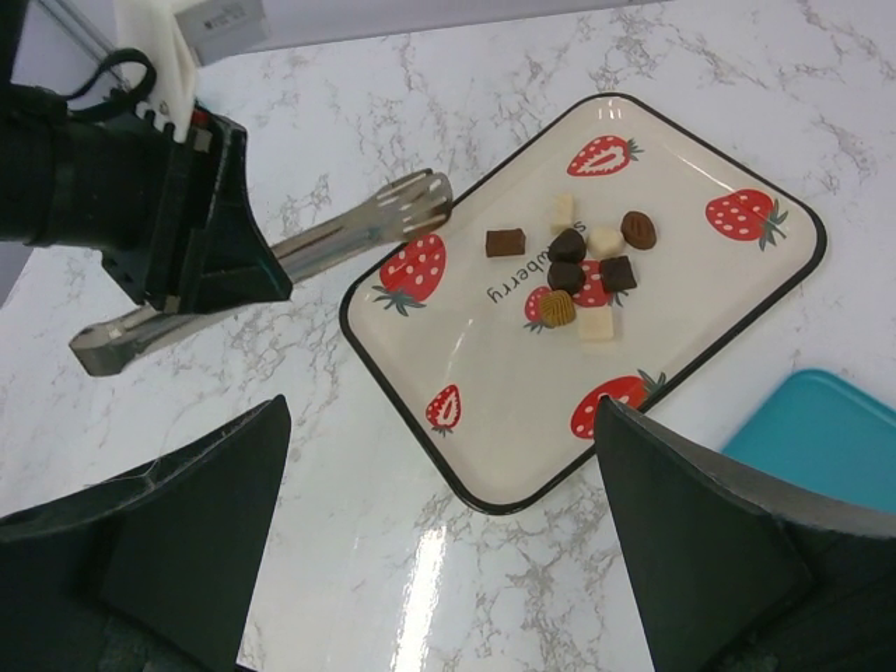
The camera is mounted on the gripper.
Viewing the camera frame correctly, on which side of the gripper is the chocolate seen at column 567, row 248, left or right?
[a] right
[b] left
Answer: a
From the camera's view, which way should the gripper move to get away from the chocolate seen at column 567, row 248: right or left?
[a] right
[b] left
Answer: b
